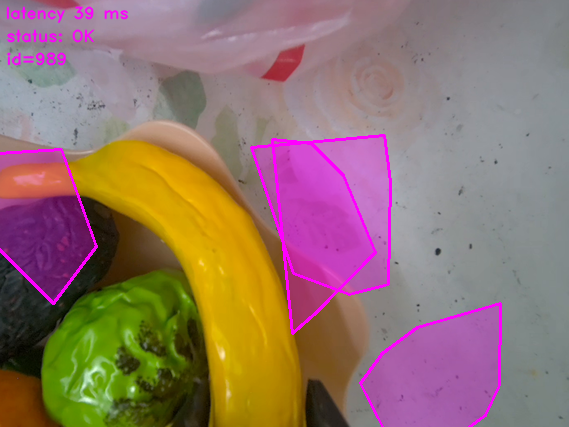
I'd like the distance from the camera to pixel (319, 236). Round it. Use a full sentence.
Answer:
Pixel (319, 236) appears at a camera distance of 18 cm.
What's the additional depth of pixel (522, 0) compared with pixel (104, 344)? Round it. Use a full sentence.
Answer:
From the viewpoint, pixel (522, 0) is farther than pixel (104, 344) by approximately 13 cm.
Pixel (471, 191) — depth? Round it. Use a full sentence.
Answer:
By my estimate, pixel (471, 191) is 20 cm from the camera.
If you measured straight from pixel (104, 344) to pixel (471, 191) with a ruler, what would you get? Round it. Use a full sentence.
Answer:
The real-world distance between pixel (104, 344) and pixel (471, 191) is approximately 23 cm.
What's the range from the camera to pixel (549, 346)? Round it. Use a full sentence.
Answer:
Measured from the camera, pixel (549, 346) is 20 cm away.
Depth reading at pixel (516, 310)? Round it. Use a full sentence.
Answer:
Looking through the camera, pixel (516, 310) is about 20 cm away.
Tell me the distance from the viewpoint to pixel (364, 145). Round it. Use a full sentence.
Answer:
The camera sees pixel (364, 145) at a depth of 19 cm.
